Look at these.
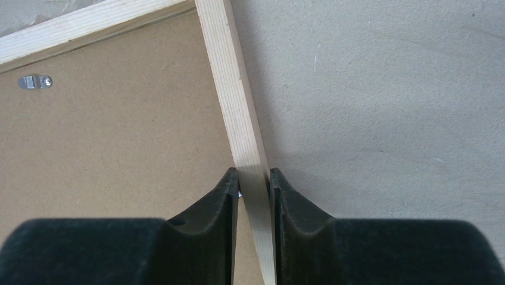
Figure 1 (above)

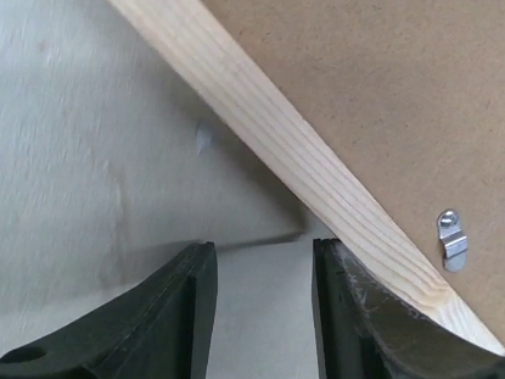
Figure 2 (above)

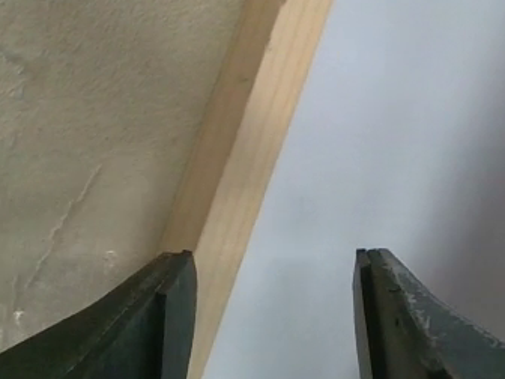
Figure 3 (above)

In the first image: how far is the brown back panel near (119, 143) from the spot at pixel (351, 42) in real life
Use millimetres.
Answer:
153
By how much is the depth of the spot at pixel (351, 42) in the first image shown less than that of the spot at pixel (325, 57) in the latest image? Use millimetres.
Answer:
56
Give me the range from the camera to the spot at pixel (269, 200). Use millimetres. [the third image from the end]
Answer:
140
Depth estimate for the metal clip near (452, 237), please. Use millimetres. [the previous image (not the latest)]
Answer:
169
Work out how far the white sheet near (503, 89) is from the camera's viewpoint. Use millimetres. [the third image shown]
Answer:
237
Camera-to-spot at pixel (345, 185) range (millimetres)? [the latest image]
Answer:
210
